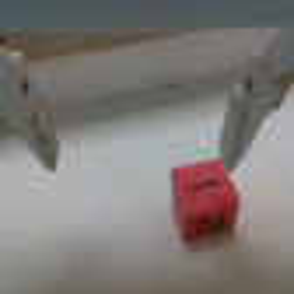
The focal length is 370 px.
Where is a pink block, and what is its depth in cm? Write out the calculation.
Pixel: (201, 197)
Endpoints: (196, 166), (212, 231)
Apparent size = sqrt((212 - 196)^2 + (231 - 166)^2) = 67 px
Physical size ≈ 4.1 cm
Distance from the camera = focal length * physical size / apparent size = 370 * 4.1 / 67 = 22.6 cm
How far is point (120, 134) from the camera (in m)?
0.294
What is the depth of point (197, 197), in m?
0.217
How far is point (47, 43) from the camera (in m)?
0.224
